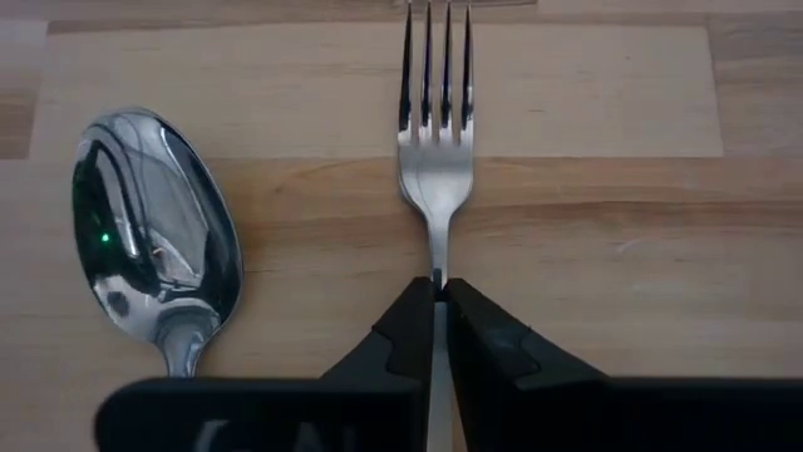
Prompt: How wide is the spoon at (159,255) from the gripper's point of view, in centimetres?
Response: Approx. 3.6cm

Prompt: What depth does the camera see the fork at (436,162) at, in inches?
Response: Approx. 4.3in

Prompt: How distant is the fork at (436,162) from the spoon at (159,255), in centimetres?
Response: Approx. 7.2cm

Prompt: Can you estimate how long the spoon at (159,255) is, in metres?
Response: Approx. 0.060m

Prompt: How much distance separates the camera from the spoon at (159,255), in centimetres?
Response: Approx. 9.5cm

